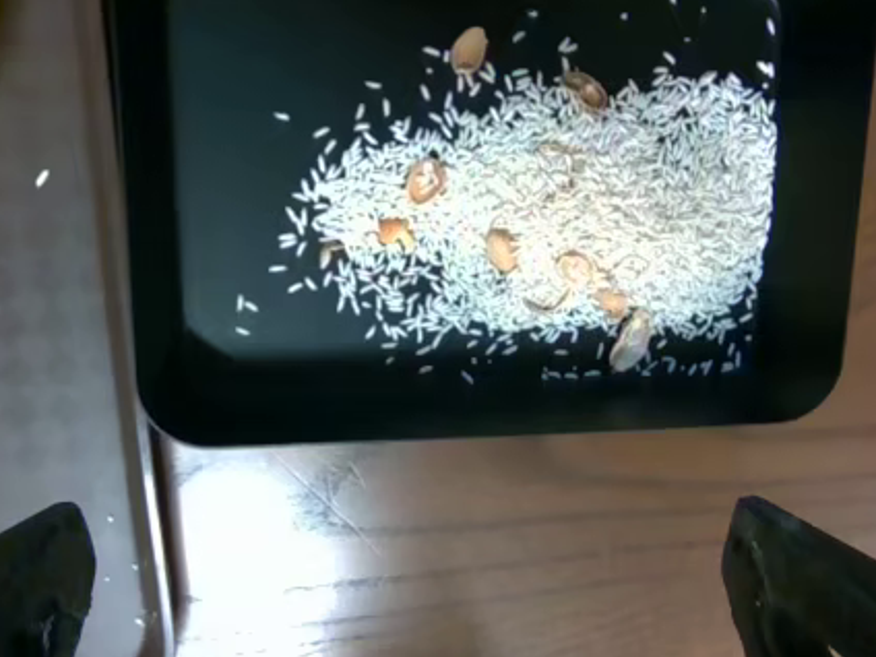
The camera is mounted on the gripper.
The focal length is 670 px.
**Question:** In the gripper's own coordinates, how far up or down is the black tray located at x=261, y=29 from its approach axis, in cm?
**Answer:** Up: 6.4 centimeters.

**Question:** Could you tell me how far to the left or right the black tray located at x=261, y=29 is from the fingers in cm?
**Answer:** Left: 5.2 centimeters.

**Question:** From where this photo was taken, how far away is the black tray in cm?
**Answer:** 25.7 centimeters.

